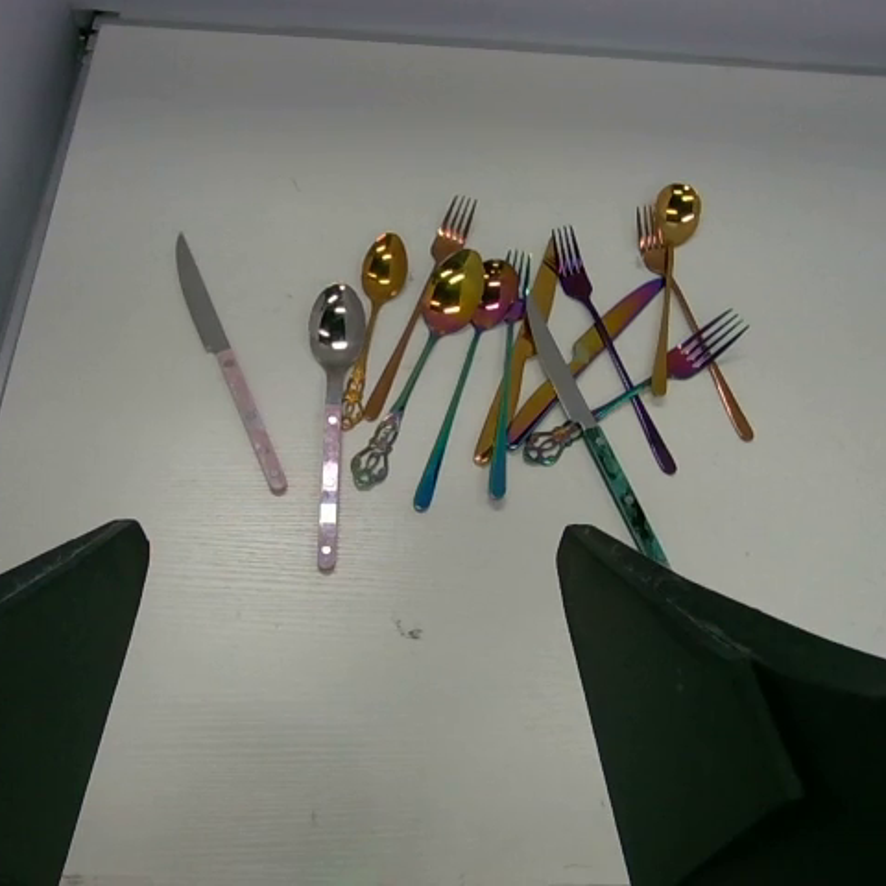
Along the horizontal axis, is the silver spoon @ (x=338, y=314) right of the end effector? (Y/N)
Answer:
N
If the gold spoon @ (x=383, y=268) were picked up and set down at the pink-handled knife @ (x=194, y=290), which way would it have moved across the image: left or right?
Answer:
Left
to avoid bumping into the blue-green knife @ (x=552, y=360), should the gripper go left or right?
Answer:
Left
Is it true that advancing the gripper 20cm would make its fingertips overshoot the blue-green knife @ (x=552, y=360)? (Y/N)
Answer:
N
